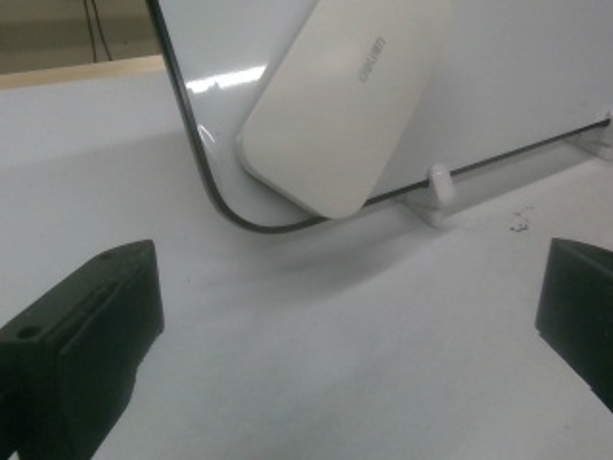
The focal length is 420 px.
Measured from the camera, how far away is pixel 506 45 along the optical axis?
25.0 cm

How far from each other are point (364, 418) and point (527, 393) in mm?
70

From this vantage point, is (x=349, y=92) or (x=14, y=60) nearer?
(x=349, y=92)

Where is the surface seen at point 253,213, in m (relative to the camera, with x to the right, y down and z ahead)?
(-0.023, -0.007, 0.183)

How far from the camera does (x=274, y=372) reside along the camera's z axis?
0.173 meters

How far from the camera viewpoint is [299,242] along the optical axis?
225 millimetres

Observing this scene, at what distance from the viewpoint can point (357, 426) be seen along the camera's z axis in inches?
6.25

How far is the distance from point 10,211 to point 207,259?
0.120m

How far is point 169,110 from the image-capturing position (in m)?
0.321

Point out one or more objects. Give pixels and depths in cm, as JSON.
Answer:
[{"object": "eraser", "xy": [343, 106], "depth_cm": 17.6}]

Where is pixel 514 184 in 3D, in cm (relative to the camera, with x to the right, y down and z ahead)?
(13.7, -3.0, 27.3)

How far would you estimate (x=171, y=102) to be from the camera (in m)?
0.329

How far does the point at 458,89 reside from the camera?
0.772ft

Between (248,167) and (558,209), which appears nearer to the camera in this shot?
(248,167)

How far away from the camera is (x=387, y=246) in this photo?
0.227 m

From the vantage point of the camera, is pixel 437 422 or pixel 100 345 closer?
pixel 100 345

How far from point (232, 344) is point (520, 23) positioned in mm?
252
